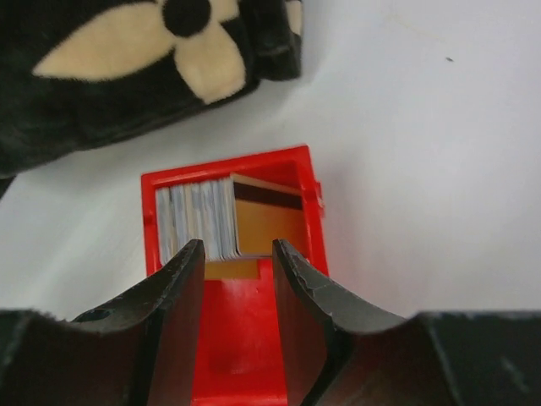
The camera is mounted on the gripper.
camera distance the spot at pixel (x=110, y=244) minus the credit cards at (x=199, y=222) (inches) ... 4
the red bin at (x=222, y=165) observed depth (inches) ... 10
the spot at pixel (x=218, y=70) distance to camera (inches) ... 10
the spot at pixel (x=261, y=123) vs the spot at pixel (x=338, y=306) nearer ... spot at pixel (x=338, y=306)
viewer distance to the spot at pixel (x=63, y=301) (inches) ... 13
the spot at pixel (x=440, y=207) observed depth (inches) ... 12
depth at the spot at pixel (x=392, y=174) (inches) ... 12
